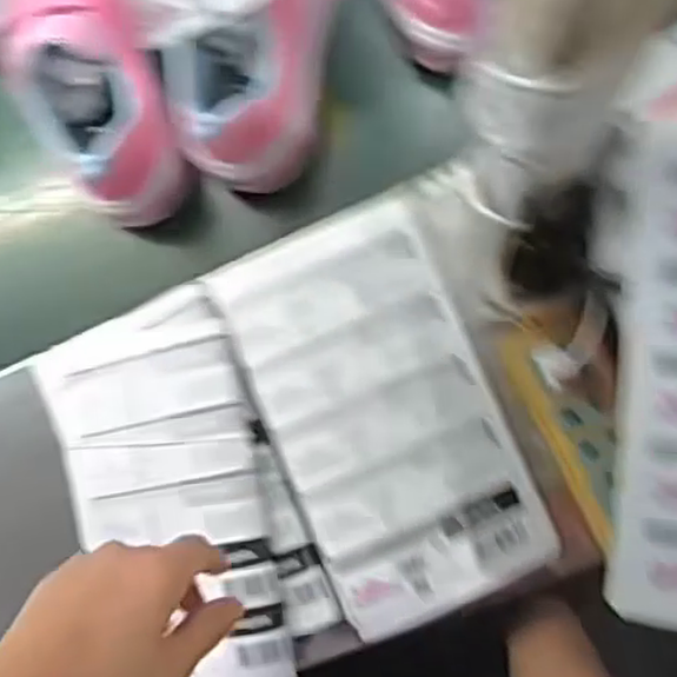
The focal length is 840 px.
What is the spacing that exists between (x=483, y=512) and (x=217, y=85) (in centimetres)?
33.7

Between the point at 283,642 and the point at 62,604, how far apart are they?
21.0 cm

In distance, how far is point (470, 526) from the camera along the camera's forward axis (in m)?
0.521

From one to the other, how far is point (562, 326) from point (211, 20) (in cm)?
26.2

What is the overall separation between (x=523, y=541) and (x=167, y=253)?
344mm

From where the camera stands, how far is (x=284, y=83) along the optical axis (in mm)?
542

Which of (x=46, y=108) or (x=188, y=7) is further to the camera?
(x=46, y=108)

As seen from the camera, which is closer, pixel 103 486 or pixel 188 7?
pixel 188 7

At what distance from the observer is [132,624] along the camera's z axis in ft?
1.149

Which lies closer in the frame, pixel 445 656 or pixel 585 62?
pixel 585 62

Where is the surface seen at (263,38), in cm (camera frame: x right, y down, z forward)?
(-4.6, -17.9, 51.7)

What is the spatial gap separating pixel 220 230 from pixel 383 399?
208 mm

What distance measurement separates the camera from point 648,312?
0.399 meters

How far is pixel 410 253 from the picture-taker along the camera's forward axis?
545 millimetres

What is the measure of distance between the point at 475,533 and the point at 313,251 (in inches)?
8.04

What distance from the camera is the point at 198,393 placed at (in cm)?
53.3

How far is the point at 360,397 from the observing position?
1.728ft

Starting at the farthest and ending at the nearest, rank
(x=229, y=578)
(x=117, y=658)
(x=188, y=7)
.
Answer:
(x=229, y=578) → (x=188, y=7) → (x=117, y=658)

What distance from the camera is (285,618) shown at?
53.0 cm

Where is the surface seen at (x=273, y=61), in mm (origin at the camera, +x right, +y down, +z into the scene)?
(-40, -169, 527)

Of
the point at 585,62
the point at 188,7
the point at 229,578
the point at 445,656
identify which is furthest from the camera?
the point at 445,656

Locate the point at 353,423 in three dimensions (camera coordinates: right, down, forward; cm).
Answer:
(0.9, 5.4, 52.5)

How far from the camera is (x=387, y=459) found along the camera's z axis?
1.721 feet
